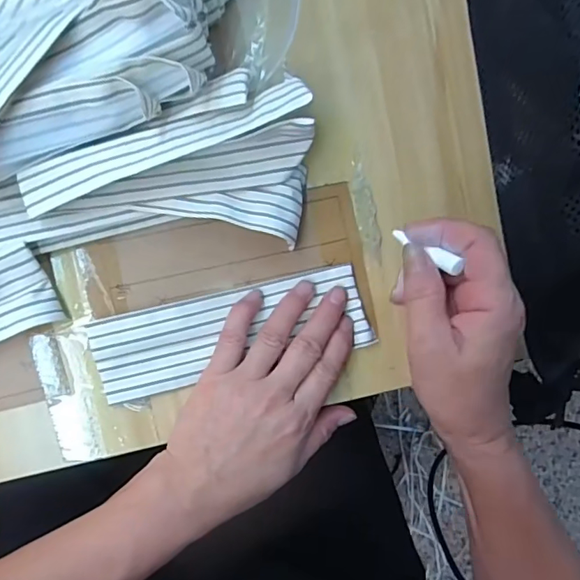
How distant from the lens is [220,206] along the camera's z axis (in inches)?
12.77

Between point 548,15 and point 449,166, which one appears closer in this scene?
point 548,15

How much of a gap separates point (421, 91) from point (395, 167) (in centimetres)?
5.1

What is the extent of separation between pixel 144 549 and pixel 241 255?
0.615 feet

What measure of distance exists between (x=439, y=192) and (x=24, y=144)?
9.96 inches

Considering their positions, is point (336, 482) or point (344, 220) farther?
point (336, 482)

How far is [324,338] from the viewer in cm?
31.8

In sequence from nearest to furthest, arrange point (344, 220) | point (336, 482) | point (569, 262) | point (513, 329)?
point (513, 329)
point (569, 262)
point (344, 220)
point (336, 482)

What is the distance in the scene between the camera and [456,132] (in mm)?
362

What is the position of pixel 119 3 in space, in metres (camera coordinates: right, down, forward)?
(-0.087, -0.140, 0.288)

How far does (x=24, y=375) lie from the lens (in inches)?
12.42

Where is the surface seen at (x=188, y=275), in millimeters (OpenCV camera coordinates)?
(-65, -6, 334)

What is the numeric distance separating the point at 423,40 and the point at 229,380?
9.94 inches

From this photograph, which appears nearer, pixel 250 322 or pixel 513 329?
pixel 513 329

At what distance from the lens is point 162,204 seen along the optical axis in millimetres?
321

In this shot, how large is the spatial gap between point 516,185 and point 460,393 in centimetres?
14.2

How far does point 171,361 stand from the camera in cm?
32.2

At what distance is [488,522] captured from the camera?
28.8cm

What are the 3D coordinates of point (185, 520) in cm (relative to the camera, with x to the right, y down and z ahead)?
(-6.0, 13.3, 27.4)

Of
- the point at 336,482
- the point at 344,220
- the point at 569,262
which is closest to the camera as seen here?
the point at 569,262

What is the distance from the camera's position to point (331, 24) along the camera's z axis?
36.4 cm

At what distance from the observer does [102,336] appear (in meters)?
0.31

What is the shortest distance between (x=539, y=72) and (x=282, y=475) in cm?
27.4
